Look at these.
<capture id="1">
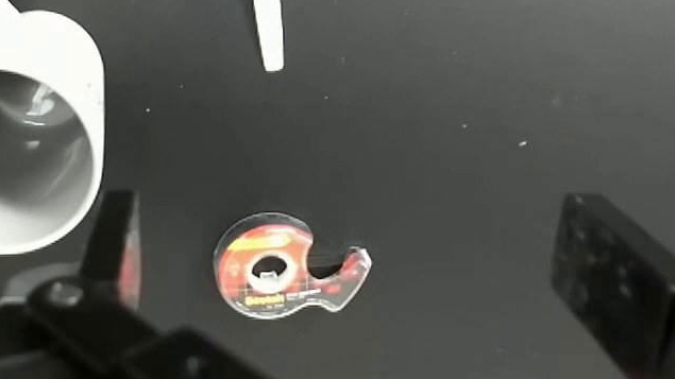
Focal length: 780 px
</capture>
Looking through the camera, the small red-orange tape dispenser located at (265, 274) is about 18.8 in away.
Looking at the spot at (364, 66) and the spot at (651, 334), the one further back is the spot at (364, 66).
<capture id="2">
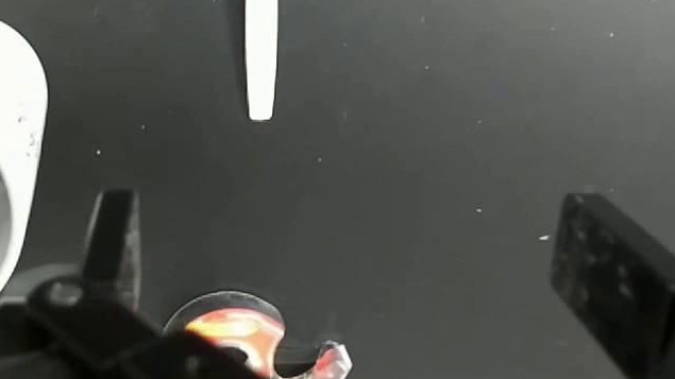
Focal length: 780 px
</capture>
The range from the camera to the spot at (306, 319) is 15.8 in.
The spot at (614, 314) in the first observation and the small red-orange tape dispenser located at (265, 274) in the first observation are 13.4 in apart.
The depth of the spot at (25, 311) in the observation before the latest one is 4.3 in.
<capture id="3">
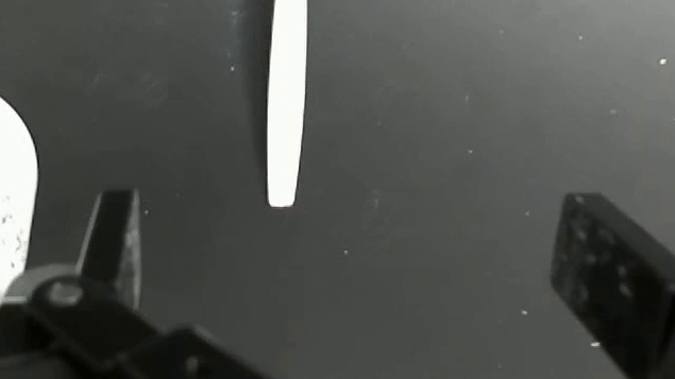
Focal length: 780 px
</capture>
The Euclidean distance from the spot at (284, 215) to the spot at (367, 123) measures 1.9 in.
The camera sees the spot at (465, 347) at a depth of 14.0 in.
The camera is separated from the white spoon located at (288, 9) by 11.0 in.
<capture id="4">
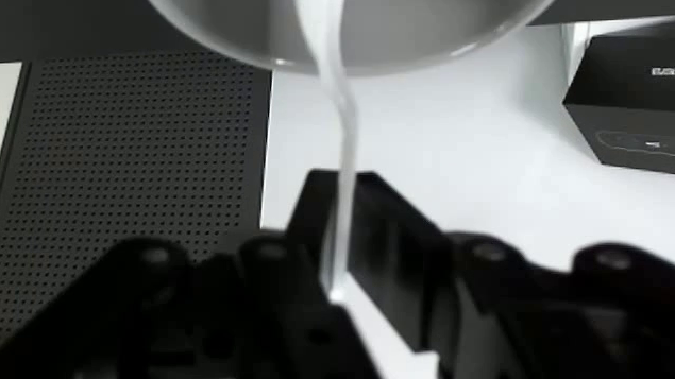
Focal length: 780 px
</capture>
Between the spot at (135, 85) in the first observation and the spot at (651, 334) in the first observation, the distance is 13.2 in.
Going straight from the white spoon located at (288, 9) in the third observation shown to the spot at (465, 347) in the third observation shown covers 6.6 in.
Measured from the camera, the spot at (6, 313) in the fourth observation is 30.6 in away.
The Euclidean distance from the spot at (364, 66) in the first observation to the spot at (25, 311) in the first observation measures 13.9 in.
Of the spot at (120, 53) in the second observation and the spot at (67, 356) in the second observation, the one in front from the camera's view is the spot at (67, 356) in the second observation.
